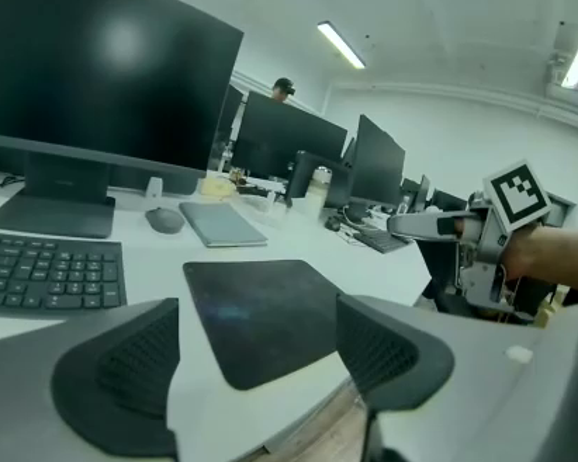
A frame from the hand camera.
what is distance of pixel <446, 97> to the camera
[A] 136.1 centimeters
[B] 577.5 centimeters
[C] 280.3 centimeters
C
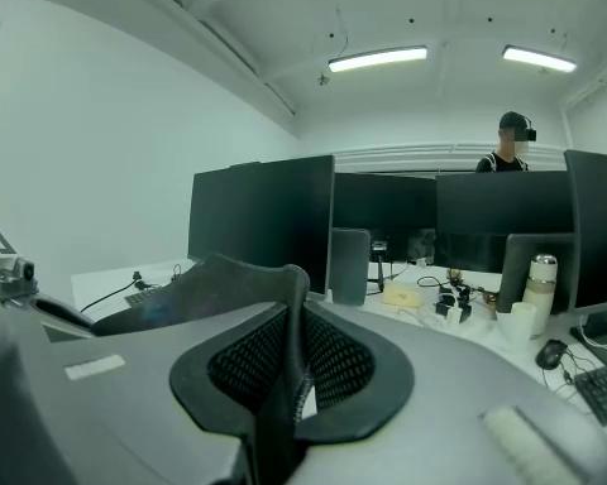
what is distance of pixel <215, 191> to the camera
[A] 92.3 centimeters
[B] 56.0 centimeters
B
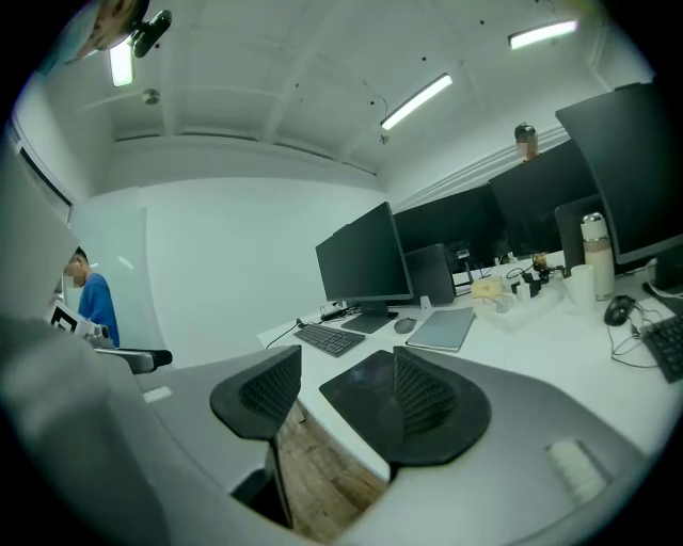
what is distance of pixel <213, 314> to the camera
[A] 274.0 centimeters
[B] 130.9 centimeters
B
